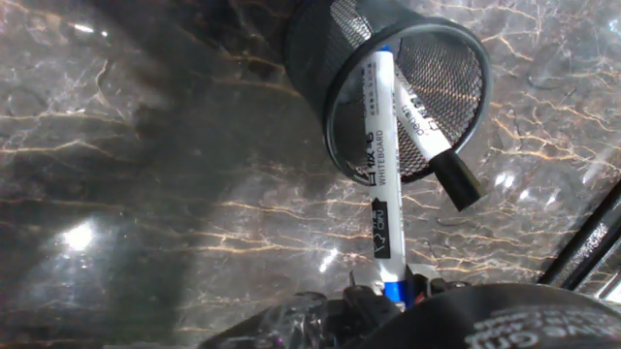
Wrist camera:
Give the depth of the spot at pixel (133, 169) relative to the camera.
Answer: Roughly 0.294 metres.
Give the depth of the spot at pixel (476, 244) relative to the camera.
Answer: Roughly 0.454 metres.
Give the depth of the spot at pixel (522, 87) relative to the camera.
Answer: Roughly 0.350 metres.
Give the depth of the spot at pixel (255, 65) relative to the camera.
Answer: Roughly 0.277 metres.
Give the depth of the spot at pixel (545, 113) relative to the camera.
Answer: Roughly 0.374 metres.
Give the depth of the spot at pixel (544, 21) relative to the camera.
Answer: Roughly 0.321 metres.
